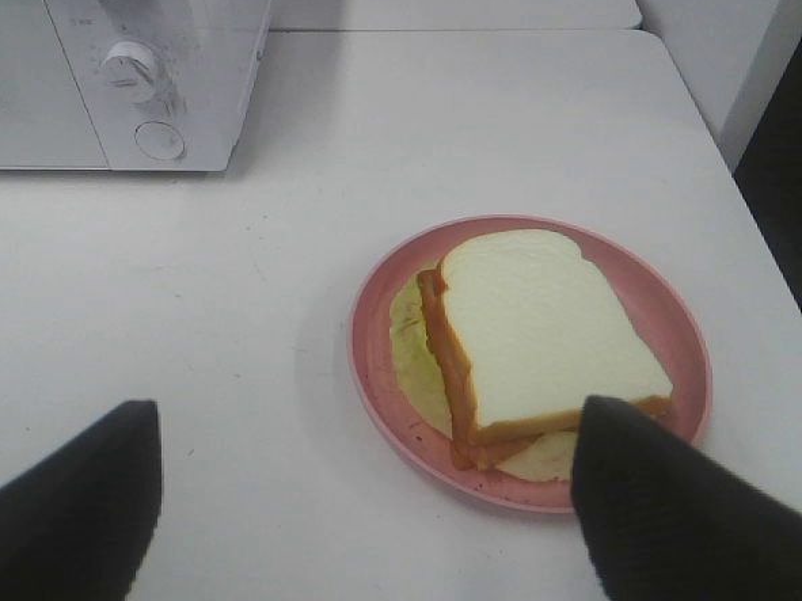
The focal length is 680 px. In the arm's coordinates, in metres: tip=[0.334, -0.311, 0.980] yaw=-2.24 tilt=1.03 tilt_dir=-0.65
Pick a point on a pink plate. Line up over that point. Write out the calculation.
Pink plate: at (666, 311)
Where the gripper would land: below the picture
Error right in the picture ≈ 0.187 m
Error up in the picture ≈ 0.191 m
Picture right, in the arm's axes = (cos(yaw), sin(yaw)) = (cos(-2.24), sin(-2.24)) = (-0.620, -0.784)
Picture up, in the arm's axes = (-sin(yaw), cos(yaw)) = (0.784, -0.620)
Move = error right × picture right + error up × picture up = 0.187 × (-0.620, -0.784) + 0.191 × (0.784, -0.620) = (0.034, -0.265) m
Target = tip + move = (0.334, -0.311) + (0.034, -0.265) = (0.368, -0.576) m
Distance to move = √(0.034² + (-0.265)²) = 0.267 m
Already lined up (within 0.02 m)? 0.267 ≥ 0.02, so no
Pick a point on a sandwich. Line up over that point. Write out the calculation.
Sandwich: at (543, 324)
Where the gripper would land: below the picture
Error right in the picture ≈ 0.100 m
Error up in the picture ≈ 0.163 m
Picture right, in the arm's axes = (cos(yaw), sin(yaw)) = (cos(-2.24), sin(-2.24)) = (-0.620, -0.784)
Picture up, in the arm's axes = (-sin(yaw), cos(yaw)) = (0.784, -0.620)
Move = error right × picture right + error up × picture up = 0.100 × (-0.620, -0.784) + 0.163 × (0.784, -0.620) = (0.066, -0.179) m
Target = tip + move = (0.334, -0.311) + (0.066, -0.179) = (0.400, -0.490) m
Distance to move = √(0.066² + (-0.179)²) = 0.191 m
Already lined up (within 0.02 m)? 0.191 ≥ 0.02, so no
